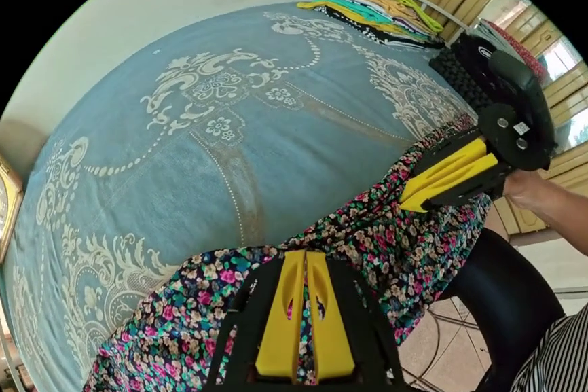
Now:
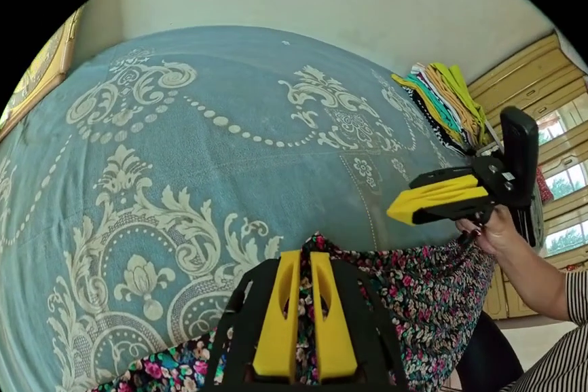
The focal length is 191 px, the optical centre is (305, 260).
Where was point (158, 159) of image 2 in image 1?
[80, 223]
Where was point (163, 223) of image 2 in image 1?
[90, 261]
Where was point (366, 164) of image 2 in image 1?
[224, 119]
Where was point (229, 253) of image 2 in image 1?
[118, 265]
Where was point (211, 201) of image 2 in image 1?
[105, 234]
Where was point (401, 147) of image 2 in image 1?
[289, 71]
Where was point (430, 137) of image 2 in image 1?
[354, 41]
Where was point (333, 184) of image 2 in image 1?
[180, 166]
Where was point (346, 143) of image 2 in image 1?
[199, 113]
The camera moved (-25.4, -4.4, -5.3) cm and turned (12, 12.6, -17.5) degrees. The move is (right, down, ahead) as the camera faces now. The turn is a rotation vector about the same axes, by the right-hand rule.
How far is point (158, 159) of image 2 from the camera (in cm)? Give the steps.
In image 1: (80, 223)
Lens distortion: too large to triangulate
Depth: about 18.5 cm
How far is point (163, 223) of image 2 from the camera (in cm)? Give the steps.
In image 1: (90, 261)
Lens distortion: too large to triangulate
Depth: about 18.1 cm
